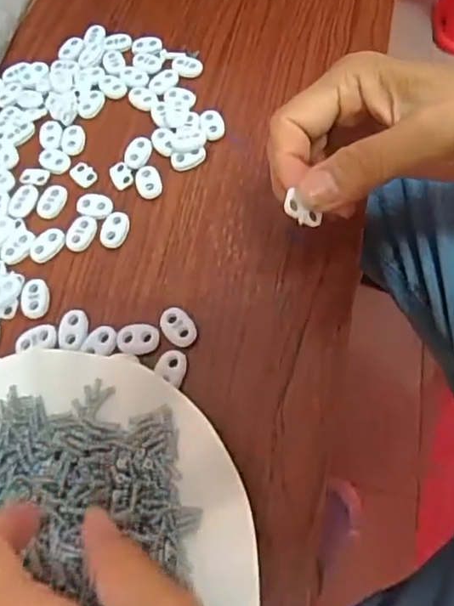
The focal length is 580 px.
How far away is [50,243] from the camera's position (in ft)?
1.145

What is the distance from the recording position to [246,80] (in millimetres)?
377

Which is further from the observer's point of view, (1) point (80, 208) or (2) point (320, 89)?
(1) point (80, 208)

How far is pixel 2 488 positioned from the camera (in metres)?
0.293

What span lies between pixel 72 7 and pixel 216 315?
28.8 cm

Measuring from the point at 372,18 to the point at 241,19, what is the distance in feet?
0.318

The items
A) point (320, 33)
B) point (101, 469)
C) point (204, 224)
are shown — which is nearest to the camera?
point (101, 469)

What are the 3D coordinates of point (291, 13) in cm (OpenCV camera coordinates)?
(4.8, -21.7, 39.8)

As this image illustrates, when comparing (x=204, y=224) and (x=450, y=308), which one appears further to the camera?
(x=450, y=308)

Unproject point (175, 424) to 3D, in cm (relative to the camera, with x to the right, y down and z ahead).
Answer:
(-2.4, 5.3, 29.2)

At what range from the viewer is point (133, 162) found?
0.360 meters

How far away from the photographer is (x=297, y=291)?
0.328 metres

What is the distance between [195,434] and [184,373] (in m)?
0.037

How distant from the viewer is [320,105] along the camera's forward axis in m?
0.246

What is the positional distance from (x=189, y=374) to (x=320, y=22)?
265 mm

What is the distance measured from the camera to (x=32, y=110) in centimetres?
38.5

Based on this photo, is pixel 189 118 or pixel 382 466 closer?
pixel 189 118

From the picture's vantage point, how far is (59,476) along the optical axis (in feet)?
0.956

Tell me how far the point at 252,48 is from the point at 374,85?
180 millimetres

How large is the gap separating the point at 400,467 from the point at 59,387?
22.97 inches

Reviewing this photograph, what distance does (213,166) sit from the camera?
0.358m

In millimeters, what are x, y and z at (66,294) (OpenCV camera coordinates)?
(-92, -8, 345)

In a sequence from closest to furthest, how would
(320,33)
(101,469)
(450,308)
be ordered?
1. (101,469)
2. (320,33)
3. (450,308)
